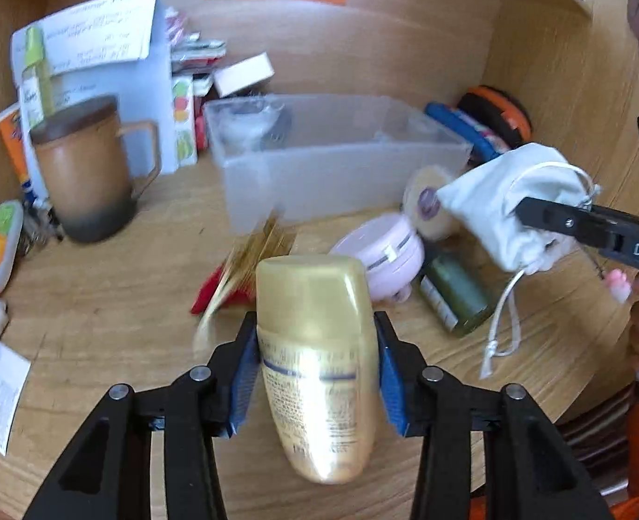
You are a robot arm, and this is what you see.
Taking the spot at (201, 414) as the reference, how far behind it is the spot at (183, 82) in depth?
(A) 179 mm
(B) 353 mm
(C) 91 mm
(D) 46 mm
A
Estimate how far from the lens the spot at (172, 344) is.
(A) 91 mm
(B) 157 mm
B
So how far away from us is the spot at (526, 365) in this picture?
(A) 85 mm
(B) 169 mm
B
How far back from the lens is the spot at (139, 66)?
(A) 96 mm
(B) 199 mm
B
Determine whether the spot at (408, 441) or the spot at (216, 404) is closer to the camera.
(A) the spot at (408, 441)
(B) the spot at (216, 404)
B
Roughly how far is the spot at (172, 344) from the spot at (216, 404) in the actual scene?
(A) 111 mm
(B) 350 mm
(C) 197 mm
A
